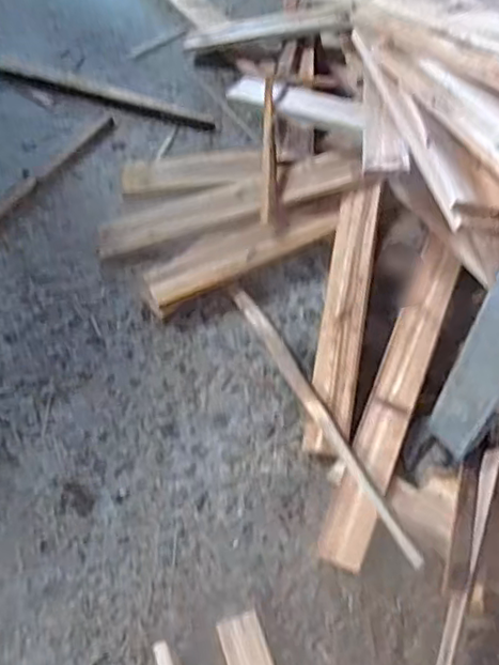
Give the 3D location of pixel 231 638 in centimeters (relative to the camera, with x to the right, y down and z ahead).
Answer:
(-2.1, 36.9, 81.9)

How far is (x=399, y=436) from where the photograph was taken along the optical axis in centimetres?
90.0

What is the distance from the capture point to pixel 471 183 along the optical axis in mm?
819

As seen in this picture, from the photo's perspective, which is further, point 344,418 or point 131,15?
point 131,15

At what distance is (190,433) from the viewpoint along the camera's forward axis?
0.98 m

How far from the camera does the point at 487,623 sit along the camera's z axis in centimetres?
82.2

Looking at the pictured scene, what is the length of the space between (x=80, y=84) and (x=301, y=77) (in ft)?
1.42

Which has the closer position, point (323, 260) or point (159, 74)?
point (323, 260)

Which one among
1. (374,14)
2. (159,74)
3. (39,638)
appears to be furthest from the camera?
(159,74)

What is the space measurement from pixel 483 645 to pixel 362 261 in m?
0.53

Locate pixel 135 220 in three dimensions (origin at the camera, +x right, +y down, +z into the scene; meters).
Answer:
(-0.192, -0.188, 1.130)

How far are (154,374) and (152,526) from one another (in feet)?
0.73

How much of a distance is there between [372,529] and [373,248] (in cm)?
40.6

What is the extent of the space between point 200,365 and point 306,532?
29.3 cm

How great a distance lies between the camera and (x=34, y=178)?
1212 mm

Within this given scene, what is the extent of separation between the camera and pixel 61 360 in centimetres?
104.9

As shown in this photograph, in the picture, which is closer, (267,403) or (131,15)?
(267,403)

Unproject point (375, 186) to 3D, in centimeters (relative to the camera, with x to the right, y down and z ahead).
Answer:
(19.2, -22.2, 100.8)

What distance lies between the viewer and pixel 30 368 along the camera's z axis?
1.05 metres

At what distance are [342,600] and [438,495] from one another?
0.18 meters

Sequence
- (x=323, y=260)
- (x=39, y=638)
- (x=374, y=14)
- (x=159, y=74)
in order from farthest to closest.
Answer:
(x=159, y=74) → (x=323, y=260) → (x=374, y=14) → (x=39, y=638)

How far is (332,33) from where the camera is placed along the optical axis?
1.26 metres

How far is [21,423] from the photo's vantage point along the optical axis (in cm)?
101.6
